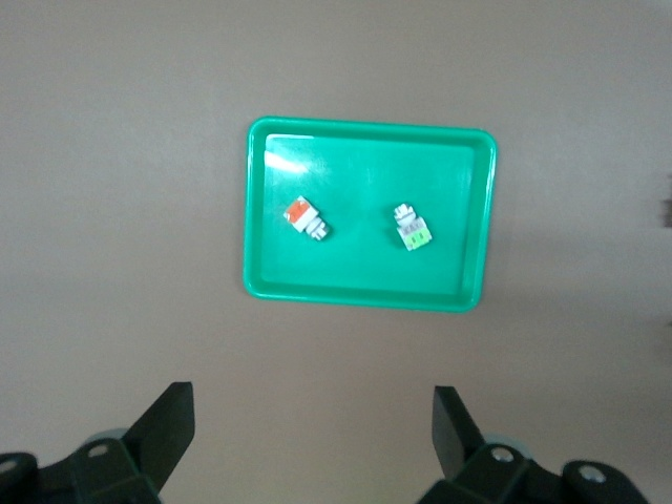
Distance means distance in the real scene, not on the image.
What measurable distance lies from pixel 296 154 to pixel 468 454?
509mm

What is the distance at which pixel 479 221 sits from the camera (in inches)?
22.22

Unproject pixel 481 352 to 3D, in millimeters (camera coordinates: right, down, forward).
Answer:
(215, 145, 613)

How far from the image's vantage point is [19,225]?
593 mm

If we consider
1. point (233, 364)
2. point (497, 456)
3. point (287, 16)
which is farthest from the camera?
point (233, 364)

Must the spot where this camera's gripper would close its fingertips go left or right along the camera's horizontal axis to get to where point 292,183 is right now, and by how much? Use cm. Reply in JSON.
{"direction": "left", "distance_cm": 5.6}

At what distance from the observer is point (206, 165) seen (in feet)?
1.89

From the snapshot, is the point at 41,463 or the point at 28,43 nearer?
the point at 28,43

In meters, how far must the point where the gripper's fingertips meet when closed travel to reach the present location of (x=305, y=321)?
0.45

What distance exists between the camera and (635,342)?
0.61 meters

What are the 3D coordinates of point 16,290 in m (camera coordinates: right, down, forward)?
(-0.488, 0.051, 0.609)

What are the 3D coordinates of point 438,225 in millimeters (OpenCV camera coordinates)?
(142, -45, 584)

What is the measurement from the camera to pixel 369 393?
2.057ft

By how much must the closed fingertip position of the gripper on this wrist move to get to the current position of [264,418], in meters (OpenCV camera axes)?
(-0.108, 0.192, 0.473)

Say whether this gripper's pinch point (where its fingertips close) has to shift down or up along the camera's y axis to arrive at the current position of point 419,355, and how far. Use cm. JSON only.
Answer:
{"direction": "down", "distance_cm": 8.8}

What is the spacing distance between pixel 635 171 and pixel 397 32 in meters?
0.39

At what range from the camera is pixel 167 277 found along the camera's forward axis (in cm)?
60.3

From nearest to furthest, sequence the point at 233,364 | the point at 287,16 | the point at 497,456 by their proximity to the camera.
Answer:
the point at 497,456 < the point at 287,16 < the point at 233,364

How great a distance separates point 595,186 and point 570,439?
0.39m

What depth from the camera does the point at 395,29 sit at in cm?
54.3

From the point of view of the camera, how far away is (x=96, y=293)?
1.995 ft

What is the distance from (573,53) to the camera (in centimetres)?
54.3

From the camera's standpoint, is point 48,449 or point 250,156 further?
point 48,449

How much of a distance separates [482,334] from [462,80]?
36.5 centimetres

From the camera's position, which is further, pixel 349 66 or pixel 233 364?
pixel 233 364

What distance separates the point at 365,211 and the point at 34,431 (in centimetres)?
63.2

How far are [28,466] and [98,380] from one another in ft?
2.06
